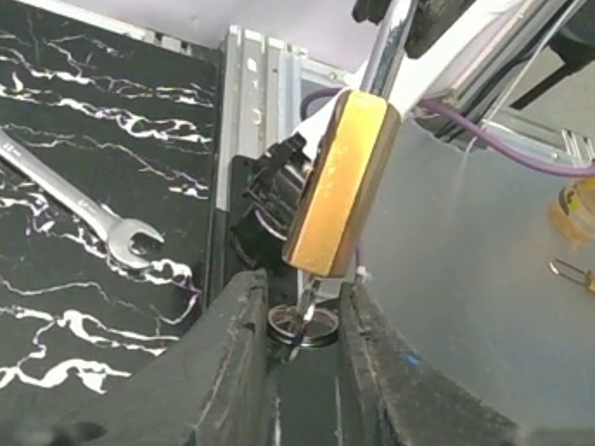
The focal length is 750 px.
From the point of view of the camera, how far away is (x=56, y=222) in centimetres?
62.0

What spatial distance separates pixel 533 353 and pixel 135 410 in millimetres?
758

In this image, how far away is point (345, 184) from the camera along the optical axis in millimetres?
120

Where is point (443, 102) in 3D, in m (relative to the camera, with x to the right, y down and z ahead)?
(0.176, -0.144, 0.890)

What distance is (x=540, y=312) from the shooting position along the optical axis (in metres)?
0.823

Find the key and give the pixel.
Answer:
(301,325)

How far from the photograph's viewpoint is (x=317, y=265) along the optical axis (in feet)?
0.397

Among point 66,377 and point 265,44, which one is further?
point 265,44

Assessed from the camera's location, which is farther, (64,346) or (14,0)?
(14,0)

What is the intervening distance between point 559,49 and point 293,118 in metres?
1.138

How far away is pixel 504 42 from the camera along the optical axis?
82.5 centimetres

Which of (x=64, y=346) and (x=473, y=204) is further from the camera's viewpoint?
(x=473, y=204)

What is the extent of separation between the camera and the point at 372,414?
0.081 m

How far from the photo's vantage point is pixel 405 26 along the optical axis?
0.133 metres

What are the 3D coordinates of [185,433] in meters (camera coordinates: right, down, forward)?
(-0.011, 0.020, 0.073)

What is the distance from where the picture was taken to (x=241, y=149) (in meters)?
0.759

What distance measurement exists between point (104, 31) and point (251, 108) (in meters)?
0.169

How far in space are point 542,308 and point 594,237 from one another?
6.63 inches
